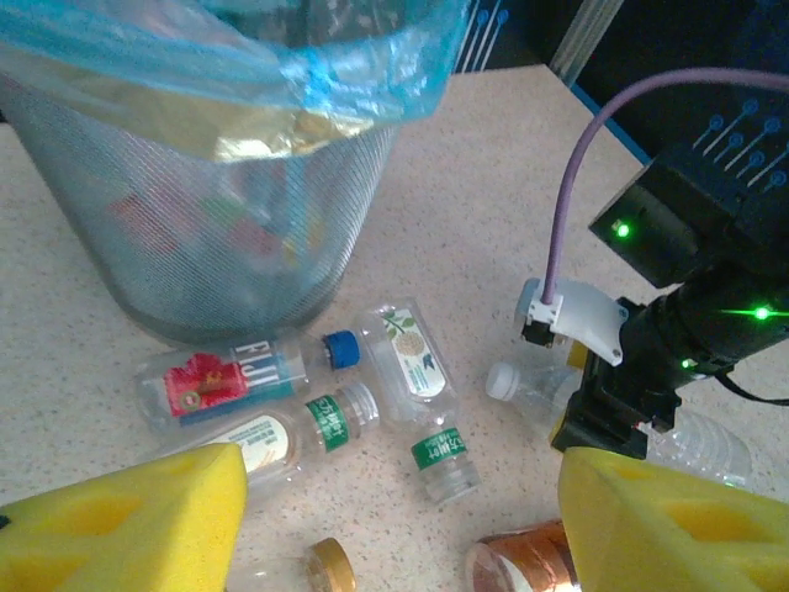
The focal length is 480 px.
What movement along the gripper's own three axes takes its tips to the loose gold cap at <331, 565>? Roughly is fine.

Left: 44 mm; down: 216 mm; forward: 122 mm

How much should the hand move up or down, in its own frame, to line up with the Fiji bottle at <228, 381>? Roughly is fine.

Down: 134 mm

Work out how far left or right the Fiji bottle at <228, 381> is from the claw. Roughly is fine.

Left: 122 mm

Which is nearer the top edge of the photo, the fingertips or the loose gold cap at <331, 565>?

The fingertips

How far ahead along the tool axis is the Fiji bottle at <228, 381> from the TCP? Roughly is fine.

203 mm

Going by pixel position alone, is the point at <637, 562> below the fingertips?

Yes

